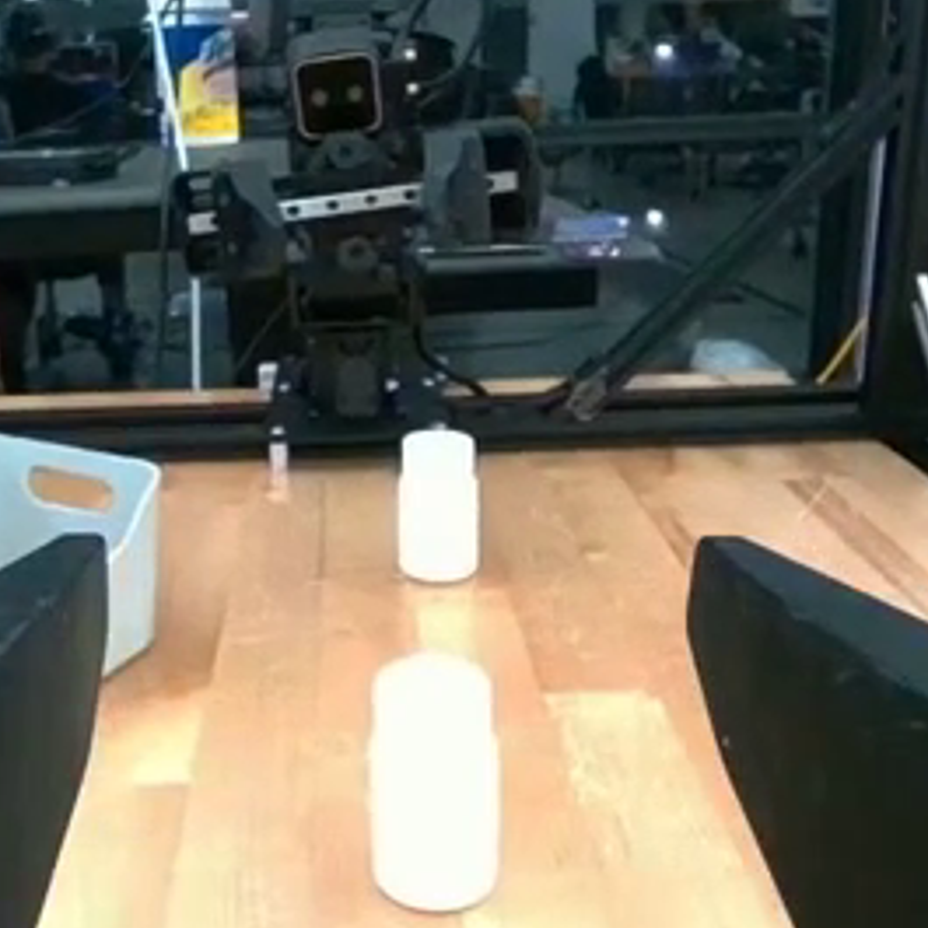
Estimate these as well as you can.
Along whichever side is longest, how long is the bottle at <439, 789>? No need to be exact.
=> about 8 cm
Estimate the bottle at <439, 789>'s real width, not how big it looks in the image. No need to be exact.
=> about 4 cm
